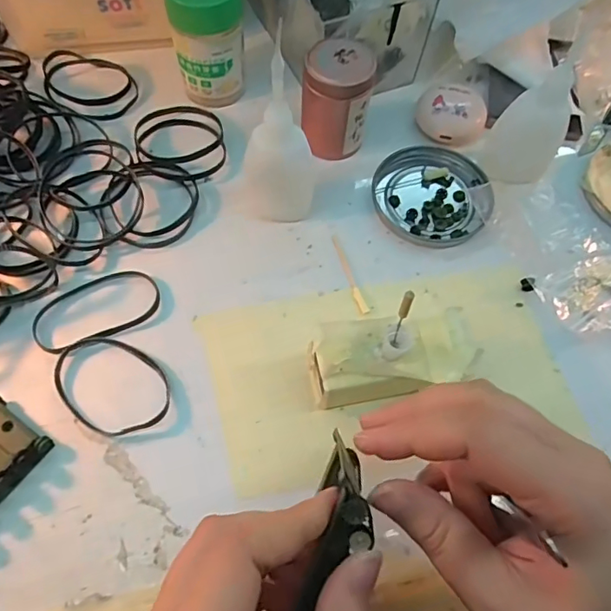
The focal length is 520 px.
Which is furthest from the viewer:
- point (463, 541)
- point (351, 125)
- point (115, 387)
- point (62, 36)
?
point (62, 36)

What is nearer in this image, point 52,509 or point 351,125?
point 52,509

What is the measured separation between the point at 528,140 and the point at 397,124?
9.3 cm

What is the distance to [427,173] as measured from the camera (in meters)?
0.365

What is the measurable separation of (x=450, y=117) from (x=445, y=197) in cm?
5.9

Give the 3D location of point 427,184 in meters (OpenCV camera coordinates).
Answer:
(0.085, -0.084, 0.362)

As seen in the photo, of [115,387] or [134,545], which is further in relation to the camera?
[115,387]

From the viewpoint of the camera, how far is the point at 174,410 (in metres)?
0.284

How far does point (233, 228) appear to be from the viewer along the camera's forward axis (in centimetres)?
33.8

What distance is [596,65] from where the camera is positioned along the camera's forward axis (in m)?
0.414

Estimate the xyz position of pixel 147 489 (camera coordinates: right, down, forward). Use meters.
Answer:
(-0.080, 0.094, 0.265)

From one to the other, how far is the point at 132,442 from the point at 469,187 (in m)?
0.272

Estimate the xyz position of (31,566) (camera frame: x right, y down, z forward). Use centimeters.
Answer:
(-13.0, 12.4, 24.7)

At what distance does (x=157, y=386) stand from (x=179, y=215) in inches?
4.62

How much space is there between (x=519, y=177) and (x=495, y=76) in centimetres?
10.3

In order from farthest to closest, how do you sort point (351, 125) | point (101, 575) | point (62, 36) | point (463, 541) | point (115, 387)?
1. point (62, 36)
2. point (351, 125)
3. point (115, 387)
4. point (101, 575)
5. point (463, 541)

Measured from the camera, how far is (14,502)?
0.260 m

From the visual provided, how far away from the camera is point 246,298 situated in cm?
31.5

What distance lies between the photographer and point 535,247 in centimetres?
33.4

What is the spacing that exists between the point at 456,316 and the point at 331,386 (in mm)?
79

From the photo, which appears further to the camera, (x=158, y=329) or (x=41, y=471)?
(x=158, y=329)

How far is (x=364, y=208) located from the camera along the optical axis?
1.140 feet

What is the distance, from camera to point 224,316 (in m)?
0.310
